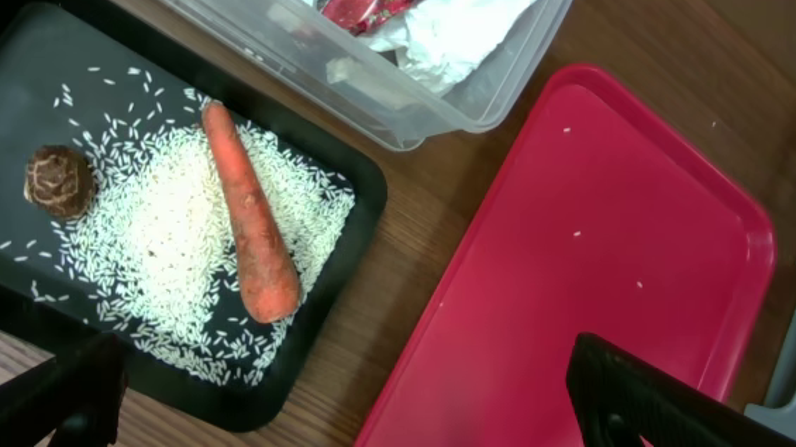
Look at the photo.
**Question:** Measure the sideways offset of the rice near column 168, row 241 from the jaws.
(A) 12cm to the left
(B) 12cm to the right
**Answer:** (A)

**Question:** gripper to the tissue near column 462, row 24 move?? left right up down fwd back
(A) 8cm to the right; 4cm down; 25cm forward
(B) 8cm to the right; 4cm up; 25cm forward
(C) 8cm to the left; 4cm up; 25cm forward
(D) 8cm to the left; 4cm down; 25cm forward
**Answer:** (B)

**Question:** how far do the fingers have to go forward to get to the carrot near column 252, row 223
(A) 28cm
(B) 18cm
**Answer:** (B)

**Question:** How far does the TCP still need to travel forward to reach the level of the rice near column 168, row 241?
(A) 18cm
(B) 10cm
(C) 34cm
**Answer:** (A)

